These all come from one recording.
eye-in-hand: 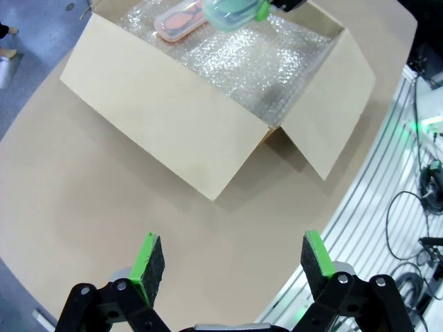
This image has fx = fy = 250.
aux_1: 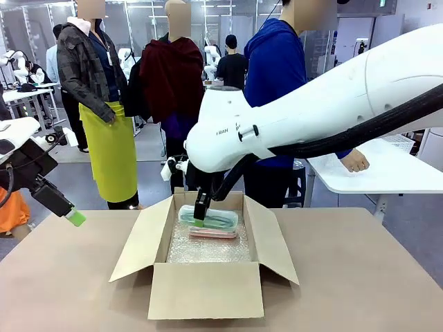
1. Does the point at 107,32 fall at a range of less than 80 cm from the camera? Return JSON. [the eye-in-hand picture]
{"answer": true}
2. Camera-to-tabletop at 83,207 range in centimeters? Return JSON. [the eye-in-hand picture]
{"answer_cm": 37.3}
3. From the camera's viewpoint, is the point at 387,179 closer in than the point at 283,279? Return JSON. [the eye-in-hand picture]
{"answer": false}
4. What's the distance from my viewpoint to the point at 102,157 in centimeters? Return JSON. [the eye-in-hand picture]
{"answer_cm": 38.7}
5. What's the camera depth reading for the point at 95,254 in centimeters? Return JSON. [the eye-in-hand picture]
{"answer_cm": 36.4}
